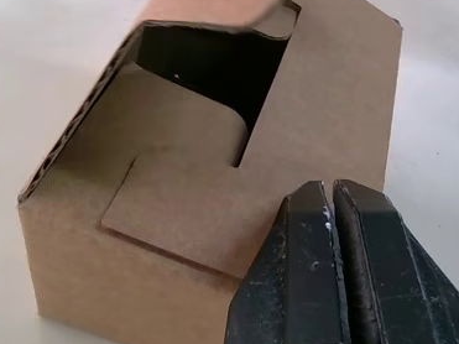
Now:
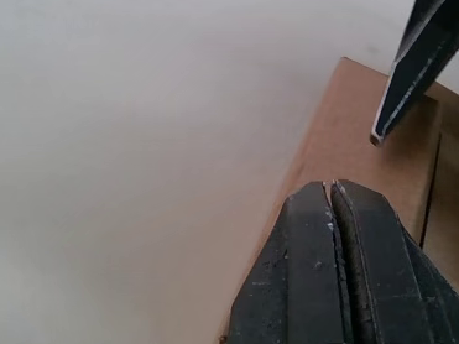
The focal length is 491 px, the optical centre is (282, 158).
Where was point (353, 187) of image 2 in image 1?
on the gripper
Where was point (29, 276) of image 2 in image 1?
out of view
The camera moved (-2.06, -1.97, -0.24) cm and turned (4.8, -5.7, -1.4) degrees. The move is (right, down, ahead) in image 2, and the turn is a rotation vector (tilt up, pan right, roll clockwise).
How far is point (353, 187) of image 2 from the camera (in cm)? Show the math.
Match in image 1: it moves with the camera, so can't triangulate
Estimated depth ≈ 8.6 cm
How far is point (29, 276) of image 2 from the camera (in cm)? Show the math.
Match in image 1: out of view, so can't triangulate
Estimated depth ≈ 14.6 cm
